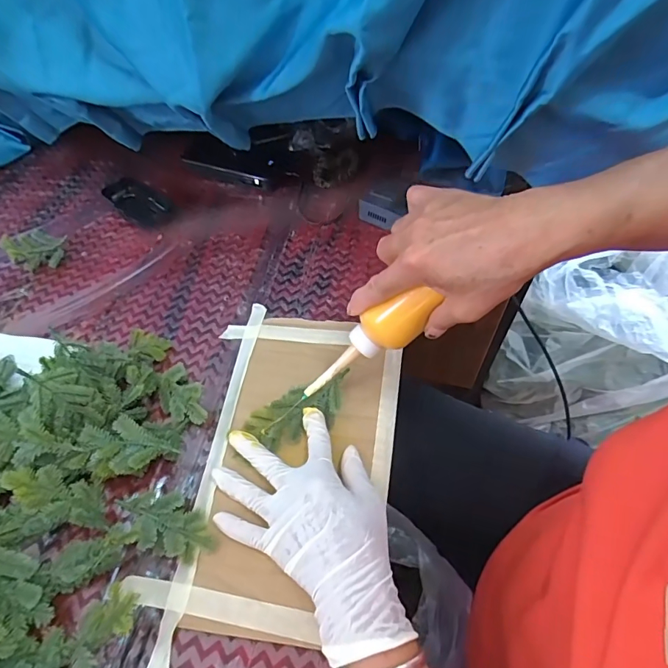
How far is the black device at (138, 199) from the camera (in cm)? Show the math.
Edge pixels: (106, 185), (171, 220)
True span ≈ 10.3 cm
Apparent span = √((171 - 106)² + (220 - 185)²) = 74 px
Focal length ≈ 440 px
Depth = focal length · true span / apparent span = 440 · 10.3 / 74 = 61.2 cm
